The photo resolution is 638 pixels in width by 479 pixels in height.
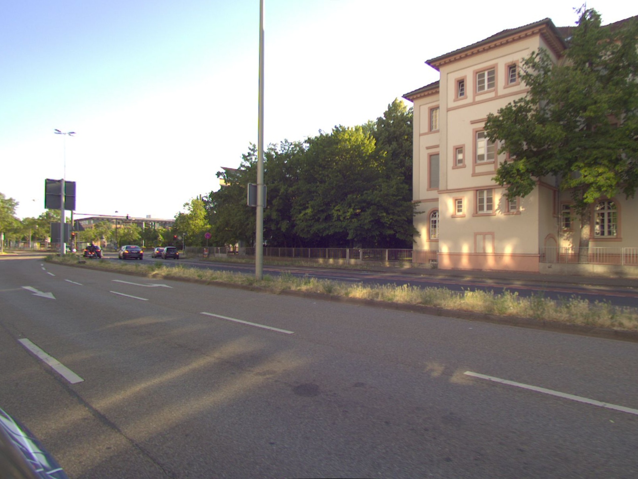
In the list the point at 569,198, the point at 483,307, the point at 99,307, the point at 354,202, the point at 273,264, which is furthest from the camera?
the point at 273,264

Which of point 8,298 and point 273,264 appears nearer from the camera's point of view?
point 8,298

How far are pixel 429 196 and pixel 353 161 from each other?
6.30 m

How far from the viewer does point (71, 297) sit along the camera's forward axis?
12106 mm

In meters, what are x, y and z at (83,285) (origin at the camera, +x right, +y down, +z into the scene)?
(-8.95, 1.70, 15.62)

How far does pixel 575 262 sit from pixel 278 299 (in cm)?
1966

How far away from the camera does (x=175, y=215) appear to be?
67.8 meters

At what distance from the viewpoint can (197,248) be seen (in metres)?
65.5

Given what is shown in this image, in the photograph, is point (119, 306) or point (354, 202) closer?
point (119, 306)

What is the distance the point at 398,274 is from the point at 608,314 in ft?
54.1

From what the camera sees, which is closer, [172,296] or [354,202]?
[172,296]

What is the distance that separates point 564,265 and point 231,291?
54.3 feet

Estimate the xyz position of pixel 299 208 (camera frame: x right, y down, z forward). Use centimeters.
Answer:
(-155, -249, 3261)

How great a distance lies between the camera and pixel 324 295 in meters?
10.3

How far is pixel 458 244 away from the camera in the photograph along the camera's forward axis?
2359cm

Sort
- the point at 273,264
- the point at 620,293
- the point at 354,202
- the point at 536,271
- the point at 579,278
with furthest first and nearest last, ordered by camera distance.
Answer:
the point at 273,264, the point at 354,202, the point at 536,271, the point at 579,278, the point at 620,293

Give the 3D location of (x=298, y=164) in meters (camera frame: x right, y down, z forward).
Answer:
(-1.78, -6.32, 34.59)

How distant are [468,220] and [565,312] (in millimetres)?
16913

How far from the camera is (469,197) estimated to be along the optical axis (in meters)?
23.1

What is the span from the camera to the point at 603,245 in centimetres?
2139

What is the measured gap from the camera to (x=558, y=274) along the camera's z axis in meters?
19.7

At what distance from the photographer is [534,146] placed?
18411mm

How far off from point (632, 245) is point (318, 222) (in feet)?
69.2
